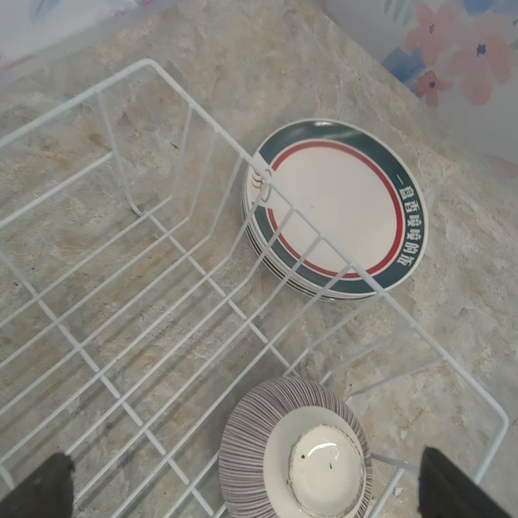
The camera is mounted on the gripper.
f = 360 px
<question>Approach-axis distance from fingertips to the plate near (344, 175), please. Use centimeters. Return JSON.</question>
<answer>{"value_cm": 30.8}</answer>
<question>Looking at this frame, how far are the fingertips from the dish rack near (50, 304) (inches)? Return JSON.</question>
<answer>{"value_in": 10.4}</answer>
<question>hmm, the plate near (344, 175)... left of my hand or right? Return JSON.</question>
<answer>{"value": "right"}</answer>
